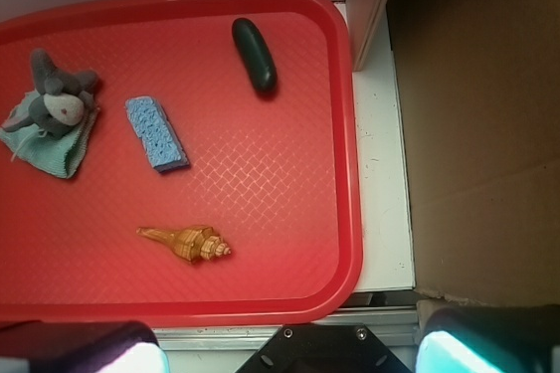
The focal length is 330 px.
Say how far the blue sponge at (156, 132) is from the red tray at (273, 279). 156 millimeters.
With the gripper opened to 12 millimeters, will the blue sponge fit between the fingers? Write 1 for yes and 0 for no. 0
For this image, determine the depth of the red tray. 277 millimeters.
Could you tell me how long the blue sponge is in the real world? 68 millimeters.
